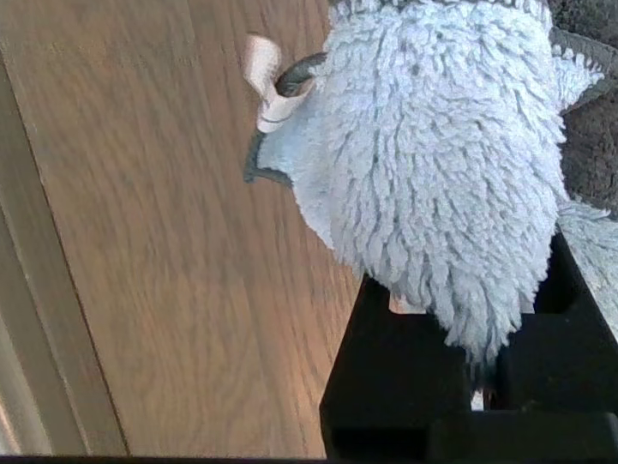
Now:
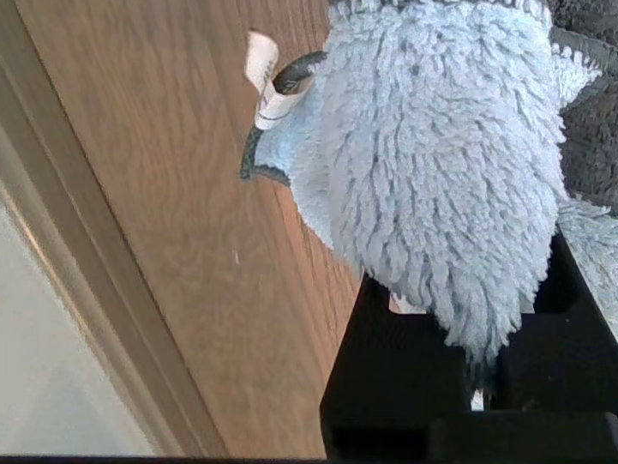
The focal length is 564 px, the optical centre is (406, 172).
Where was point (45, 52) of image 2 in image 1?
[79, 277]
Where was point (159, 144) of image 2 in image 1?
[180, 370]
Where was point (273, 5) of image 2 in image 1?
[312, 243]
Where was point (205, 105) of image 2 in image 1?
[233, 335]
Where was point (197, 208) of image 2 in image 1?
[213, 437]
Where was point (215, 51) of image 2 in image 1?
[250, 284]
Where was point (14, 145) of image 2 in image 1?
[29, 382]
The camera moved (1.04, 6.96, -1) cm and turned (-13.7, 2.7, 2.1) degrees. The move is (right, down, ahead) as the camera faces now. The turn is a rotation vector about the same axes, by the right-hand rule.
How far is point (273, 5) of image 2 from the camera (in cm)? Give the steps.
In image 1: (312, 243)
Lens distortion: small
Corrected for the turn = (312, 243) rotated by (13.7, -2.7, -2.1) degrees = (285, 111)
Parallax in y = 111 − 5 = 106 px
Pixels from centre = 111 − 172 = -61 px
Depth = (focal length × move down − pixels from centre × move ahead) / parallax = (564 × 6.96 − (-61) × (-1)) / 106 = (3925.44 − 61) / 106 = 3864.44 / 106 = 36.5 cm
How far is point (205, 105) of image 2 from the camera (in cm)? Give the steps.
In image 1: (233, 335)
Lens distortion: small
Corrected for the turn = (233, 335) rotated by (13.7, -2.7, -2.1) degrees = (215, 204)
Parallax in y = 204 − 105 = 99 px
Pixels from centre = 204 − 172 = 32 px
Depth = (focal length × move down − pixels from centre × move ahead) / parallax = (564 × 6.96 − 32 × (-1)) / 99 = (3925.44 − (-32)) / 99 = 3957.44 / 99 = 40.0 cm
